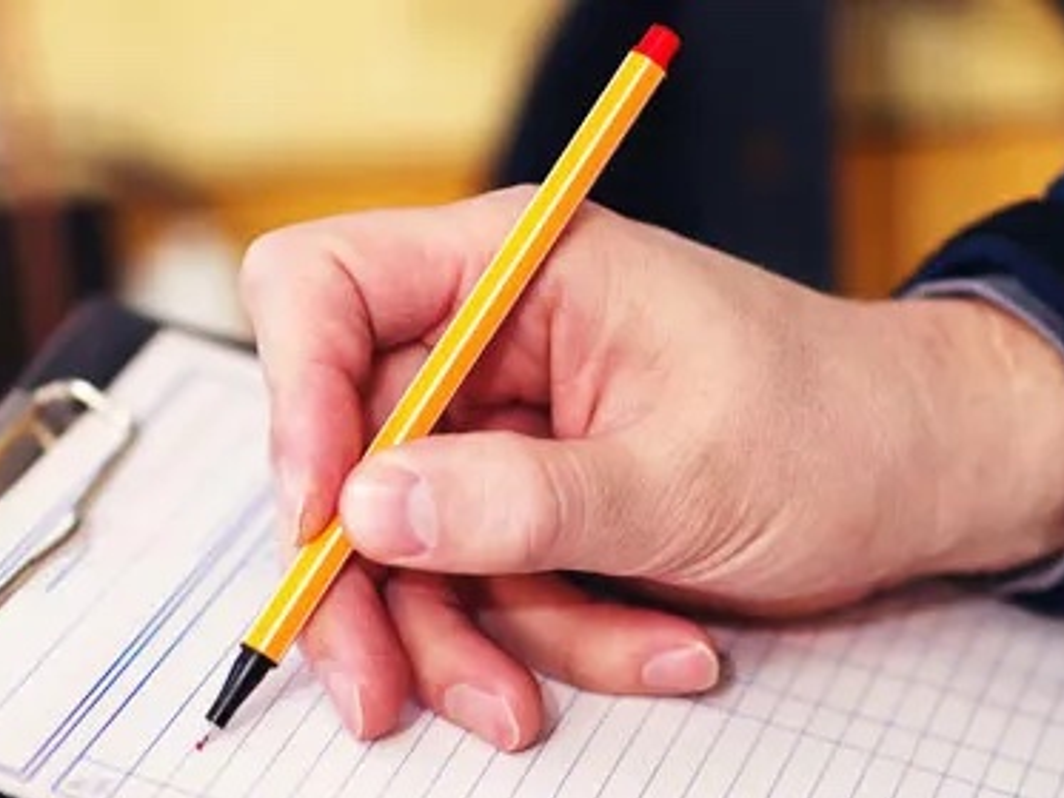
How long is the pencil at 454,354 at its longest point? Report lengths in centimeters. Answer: About 16 centimeters
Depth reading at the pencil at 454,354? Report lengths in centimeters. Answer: About 61 centimeters
